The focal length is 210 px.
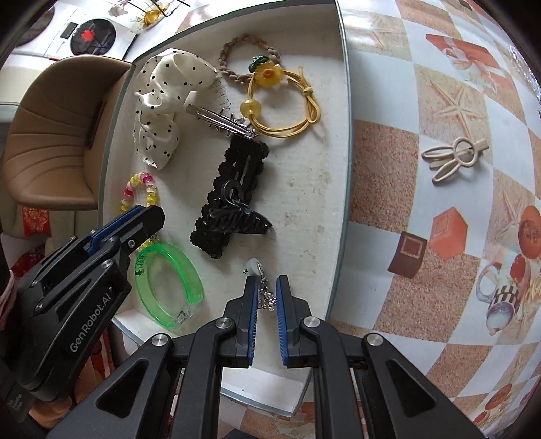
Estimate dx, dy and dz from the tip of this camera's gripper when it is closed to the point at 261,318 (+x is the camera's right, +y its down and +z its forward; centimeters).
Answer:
(-0.4, 2.5, 0.6)

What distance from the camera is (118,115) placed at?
147 mm

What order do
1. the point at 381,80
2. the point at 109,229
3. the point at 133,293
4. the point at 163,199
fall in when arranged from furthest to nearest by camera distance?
the point at 133,293, the point at 163,199, the point at 109,229, the point at 381,80

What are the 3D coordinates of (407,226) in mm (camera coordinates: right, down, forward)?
(82, -3, 100)

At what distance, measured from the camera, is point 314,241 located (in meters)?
0.119

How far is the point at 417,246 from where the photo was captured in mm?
98

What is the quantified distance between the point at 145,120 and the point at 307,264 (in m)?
0.143

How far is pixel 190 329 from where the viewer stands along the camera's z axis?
161mm

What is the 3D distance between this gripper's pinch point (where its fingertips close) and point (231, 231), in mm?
45

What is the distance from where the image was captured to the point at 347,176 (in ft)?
0.274

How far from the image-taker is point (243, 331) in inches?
2.91

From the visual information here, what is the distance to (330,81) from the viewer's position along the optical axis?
104 mm

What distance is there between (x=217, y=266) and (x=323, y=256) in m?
0.073

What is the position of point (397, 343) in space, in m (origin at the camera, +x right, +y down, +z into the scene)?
(0.089, 0.076, 0.103)

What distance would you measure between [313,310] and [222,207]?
0.273 feet

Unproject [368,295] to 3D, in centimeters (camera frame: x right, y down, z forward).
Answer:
(6.3, 3.9, 11.1)

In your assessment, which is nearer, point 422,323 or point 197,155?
point 422,323

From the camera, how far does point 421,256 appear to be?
0.318 ft

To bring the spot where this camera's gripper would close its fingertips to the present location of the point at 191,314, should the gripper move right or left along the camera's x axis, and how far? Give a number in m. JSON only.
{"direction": "left", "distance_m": 0.057}

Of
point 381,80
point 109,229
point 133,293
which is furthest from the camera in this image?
point 133,293

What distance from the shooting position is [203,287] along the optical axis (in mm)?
149

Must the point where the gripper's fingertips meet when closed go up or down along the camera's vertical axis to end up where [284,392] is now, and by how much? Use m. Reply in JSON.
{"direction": "down", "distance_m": 0.085}

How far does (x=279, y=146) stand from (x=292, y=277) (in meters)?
0.081

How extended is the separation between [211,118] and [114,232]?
100mm

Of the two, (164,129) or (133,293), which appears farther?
(133,293)

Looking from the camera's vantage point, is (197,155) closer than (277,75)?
No

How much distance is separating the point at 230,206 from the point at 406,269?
110mm
